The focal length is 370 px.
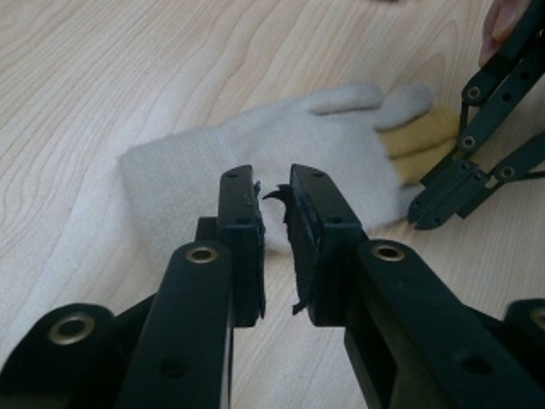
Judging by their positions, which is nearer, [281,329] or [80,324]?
[80,324]

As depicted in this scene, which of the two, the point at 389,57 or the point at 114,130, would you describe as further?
the point at 389,57

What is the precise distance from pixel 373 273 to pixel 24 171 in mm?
180

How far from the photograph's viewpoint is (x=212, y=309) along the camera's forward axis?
0.06 meters

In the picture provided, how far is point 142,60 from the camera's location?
0.22m

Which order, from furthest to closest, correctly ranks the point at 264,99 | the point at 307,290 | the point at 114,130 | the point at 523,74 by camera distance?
the point at 264,99
the point at 114,130
the point at 523,74
the point at 307,290

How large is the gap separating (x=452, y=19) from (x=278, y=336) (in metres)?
0.27

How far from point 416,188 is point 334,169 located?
0.05 metres

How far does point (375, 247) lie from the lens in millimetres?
78

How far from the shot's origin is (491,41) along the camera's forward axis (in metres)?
0.17

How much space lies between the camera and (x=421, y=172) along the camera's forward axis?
0.704 feet

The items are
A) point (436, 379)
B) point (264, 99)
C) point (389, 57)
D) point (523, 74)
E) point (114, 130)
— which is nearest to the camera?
point (436, 379)

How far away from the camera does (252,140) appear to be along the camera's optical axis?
195 mm

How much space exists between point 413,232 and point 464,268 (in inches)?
1.32

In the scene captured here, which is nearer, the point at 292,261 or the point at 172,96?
the point at 292,261

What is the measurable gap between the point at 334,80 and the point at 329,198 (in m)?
0.17

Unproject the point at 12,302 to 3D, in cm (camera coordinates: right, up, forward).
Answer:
(-11.4, -4.3, 15.4)

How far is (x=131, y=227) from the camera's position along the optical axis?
0.18m

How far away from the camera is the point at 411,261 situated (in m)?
0.07

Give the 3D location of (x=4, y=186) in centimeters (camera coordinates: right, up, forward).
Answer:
(-13.1, 0.9, 17.1)

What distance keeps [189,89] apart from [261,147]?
0.06 metres

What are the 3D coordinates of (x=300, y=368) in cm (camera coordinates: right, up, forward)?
(1.3, -7.6, 17.1)

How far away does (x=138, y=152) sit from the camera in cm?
19.0
